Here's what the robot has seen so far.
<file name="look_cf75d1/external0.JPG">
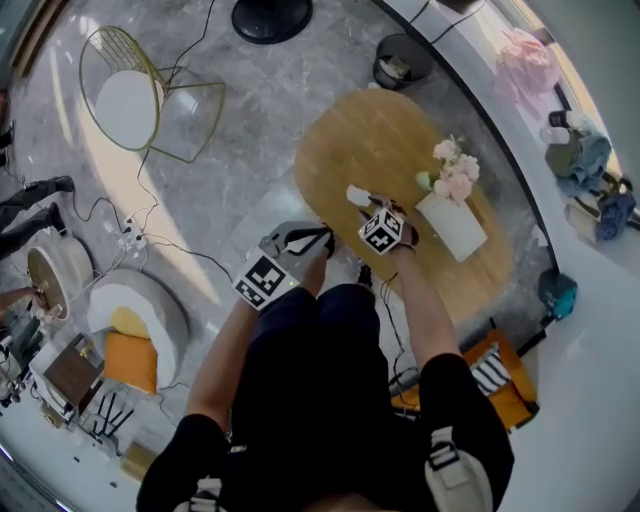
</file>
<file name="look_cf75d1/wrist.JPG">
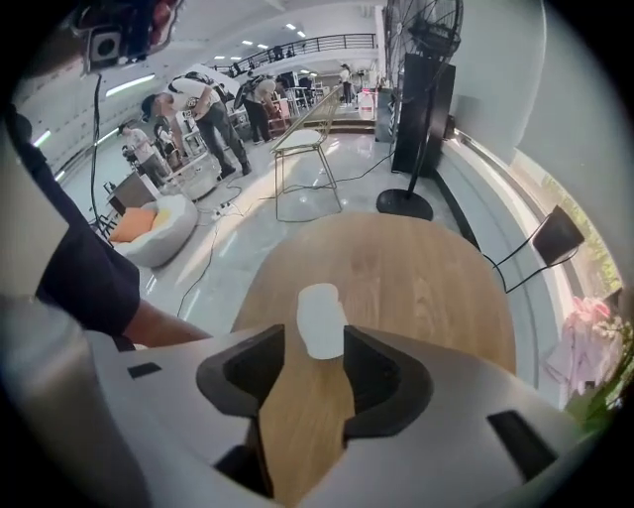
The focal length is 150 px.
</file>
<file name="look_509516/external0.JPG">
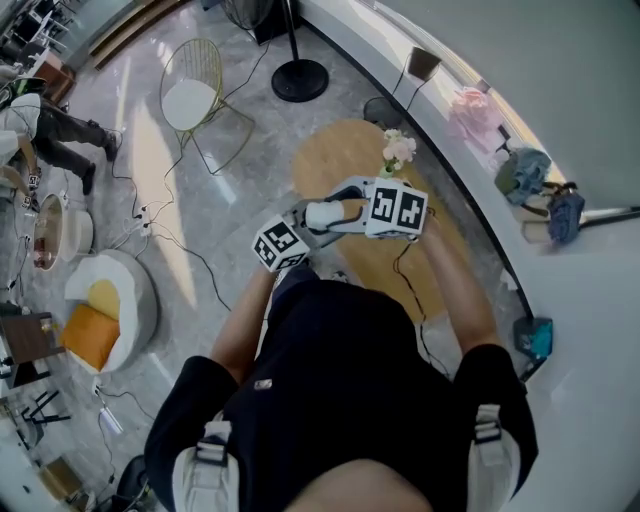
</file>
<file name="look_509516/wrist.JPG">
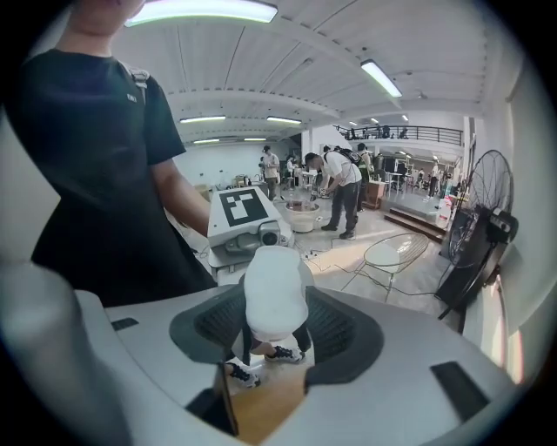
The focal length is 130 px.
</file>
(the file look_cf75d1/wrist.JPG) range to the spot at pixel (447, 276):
0.215 m
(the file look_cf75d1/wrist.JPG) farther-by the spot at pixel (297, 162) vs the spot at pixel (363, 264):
1.465 m
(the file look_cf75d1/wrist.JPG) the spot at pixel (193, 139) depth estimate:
3.247 m
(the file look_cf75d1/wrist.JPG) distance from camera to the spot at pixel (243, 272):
0.851 m
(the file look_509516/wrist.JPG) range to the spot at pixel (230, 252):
0.148 m
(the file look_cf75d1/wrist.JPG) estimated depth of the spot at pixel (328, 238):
0.298 m
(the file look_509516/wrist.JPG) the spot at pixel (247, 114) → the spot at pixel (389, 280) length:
5.496 m
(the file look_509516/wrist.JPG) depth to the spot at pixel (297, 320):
0.081 m
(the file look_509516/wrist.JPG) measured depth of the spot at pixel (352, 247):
1.883 m
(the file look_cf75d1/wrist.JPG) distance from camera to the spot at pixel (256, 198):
1.319 m
